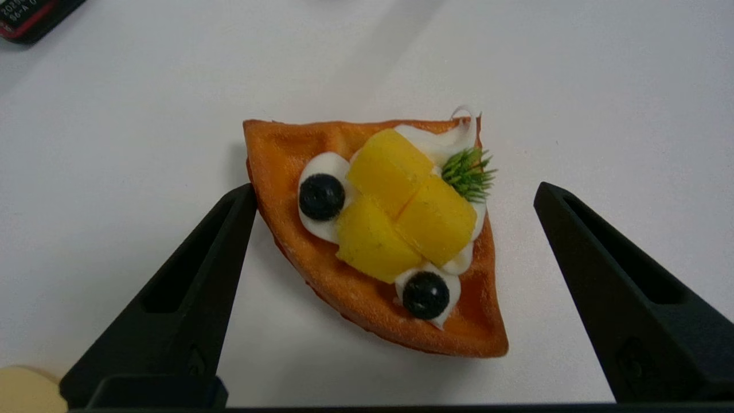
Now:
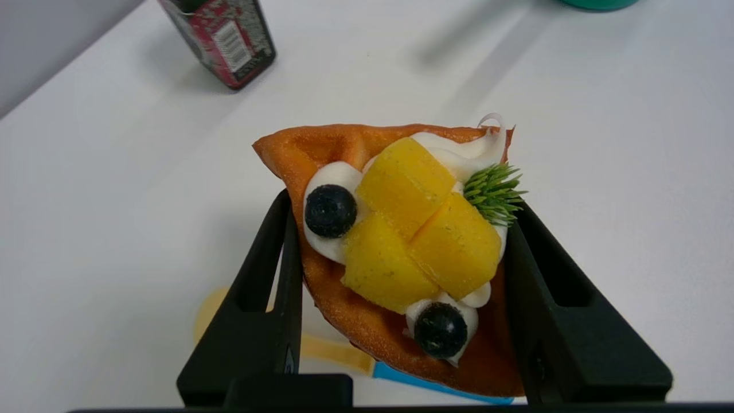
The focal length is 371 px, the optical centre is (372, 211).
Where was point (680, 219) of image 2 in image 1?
[702, 204]
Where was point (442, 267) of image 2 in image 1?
moved
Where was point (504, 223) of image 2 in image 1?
on the gripper
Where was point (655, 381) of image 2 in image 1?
on the gripper
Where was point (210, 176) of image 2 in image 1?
out of view
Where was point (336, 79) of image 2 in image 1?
[189, 21]
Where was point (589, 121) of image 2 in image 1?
[568, 66]
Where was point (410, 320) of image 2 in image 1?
on the gripper
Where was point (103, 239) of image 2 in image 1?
out of view
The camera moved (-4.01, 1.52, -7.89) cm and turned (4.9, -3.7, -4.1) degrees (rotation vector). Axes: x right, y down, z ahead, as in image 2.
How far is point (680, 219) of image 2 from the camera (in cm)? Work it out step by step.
Same point in image 1: (702, 204)
Lens distortion: small
Corrected for the turn = (702, 204) rotated by (-4.9, 3.7, 4.1) degrees = (748, 262)
Disparity in x = 748 - 680 = 68 px
Pixels from centre = 748 - 372 = 376 px
Depth = (focal length * move right - pixels from centre * move ahead) / disparity = (371 * (-4.01) - 376 * (-7.89)) / 68 = (-1487.71 - (-2966.64)) / 68 = 1478.93 / 68 = 21.7 cm
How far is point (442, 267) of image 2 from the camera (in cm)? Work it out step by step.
Same point in image 1: it moved, so can't triangulate
Depth by eye: about 9.0 cm
